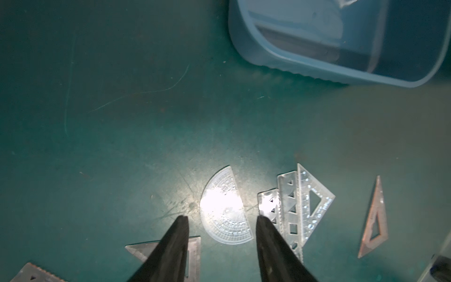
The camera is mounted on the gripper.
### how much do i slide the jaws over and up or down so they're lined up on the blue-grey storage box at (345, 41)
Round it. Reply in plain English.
Relative to where the gripper currently aims, the blue-grey storage box lies 17cm to the right and 10cm up.

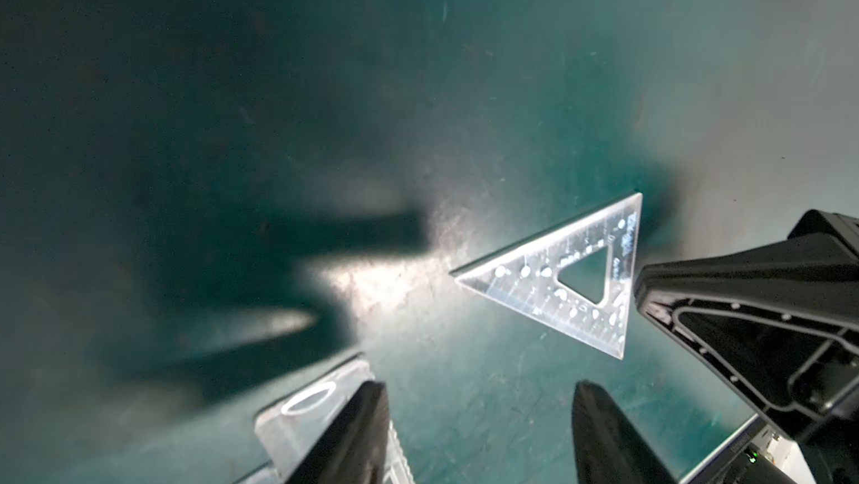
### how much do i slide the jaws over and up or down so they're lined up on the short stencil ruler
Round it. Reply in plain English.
Relative to where the gripper currently aims, the short stencil ruler lies 1cm to the right and 0cm up.

